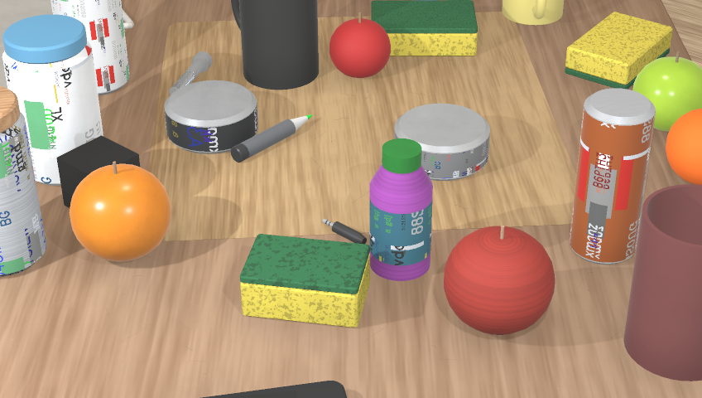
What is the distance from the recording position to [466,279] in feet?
2.913

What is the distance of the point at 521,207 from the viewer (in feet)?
3.492

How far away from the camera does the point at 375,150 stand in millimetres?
1145

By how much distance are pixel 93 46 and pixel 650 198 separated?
0.584 m

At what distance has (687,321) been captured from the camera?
85.2cm

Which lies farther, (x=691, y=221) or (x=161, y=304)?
(x=161, y=304)

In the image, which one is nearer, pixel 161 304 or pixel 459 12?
pixel 161 304

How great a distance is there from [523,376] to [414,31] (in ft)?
1.644

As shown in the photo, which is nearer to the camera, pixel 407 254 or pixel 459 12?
pixel 407 254

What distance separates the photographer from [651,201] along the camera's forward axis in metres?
0.871

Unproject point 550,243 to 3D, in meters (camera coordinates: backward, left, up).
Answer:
(-1.021, -0.163, -0.036)

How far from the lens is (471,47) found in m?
1.294

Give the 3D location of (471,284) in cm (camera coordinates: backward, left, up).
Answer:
(-88.5, -8.5, -6.0)

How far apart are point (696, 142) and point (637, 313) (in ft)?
0.767

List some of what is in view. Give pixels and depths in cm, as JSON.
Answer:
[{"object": "sponge", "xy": [617, 50], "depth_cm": 124.6}, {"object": "bottle", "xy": [401, 213], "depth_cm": 94.5}, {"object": "plug", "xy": [346, 231], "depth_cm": 102.2}]

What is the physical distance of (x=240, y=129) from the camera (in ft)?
3.730

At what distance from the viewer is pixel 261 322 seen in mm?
938

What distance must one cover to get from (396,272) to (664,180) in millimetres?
279
